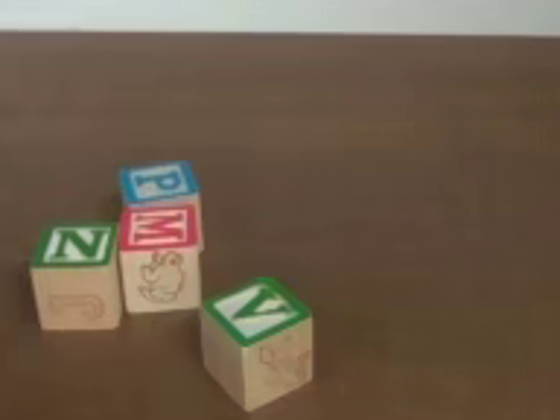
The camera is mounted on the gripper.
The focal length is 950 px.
[request] What's farther from the viewpoint: the spot at pixel column 62, row 217 or the spot at pixel column 135, row 246?
[reply] spot at pixel column 62, row 217
[request] Which sits further from the lens, the spot at pixel column 167, row 374 or the spot at pixel column 336, row 53?
[reply] spot at pixel column 336, row 53
[request] Straight-line distance, the spot at pixel column 135, row 246 to the spot at pixel column 336, row 53, in centimeters? No need to be exact.
[reply] 27
[request] Tell me the distance from the camera to the spot at pixel column 126, row 406. (in centimeters) No need to be exact.
[reply] 34
[request] Say the depth of the spot at pixel column 30, row 296. (in centimeters) No need to be exact.
[reply] 40
